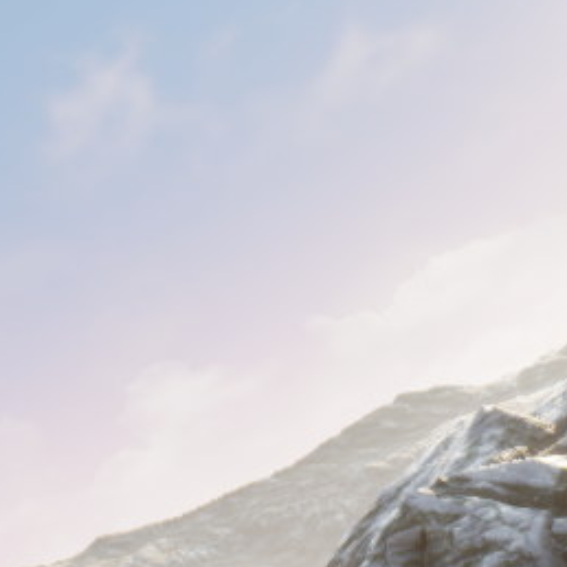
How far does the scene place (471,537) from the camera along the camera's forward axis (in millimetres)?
19394

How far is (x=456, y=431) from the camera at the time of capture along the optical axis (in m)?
30.5

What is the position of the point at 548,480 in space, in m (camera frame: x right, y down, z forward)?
(7.53, 5.61, 20.52)

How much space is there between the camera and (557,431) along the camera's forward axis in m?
29.8

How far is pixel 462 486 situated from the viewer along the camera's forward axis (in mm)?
21734

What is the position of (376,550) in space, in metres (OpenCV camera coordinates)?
(2.99, 8.65, 23.28)

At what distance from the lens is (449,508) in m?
20.8

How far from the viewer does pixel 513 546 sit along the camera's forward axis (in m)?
18.5

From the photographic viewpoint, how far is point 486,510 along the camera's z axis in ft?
66.2

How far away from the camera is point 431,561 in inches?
819

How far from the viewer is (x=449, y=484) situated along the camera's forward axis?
22057 mm

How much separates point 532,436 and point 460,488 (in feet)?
27.9

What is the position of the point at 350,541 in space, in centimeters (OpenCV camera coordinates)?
(289, 1133, 3150)
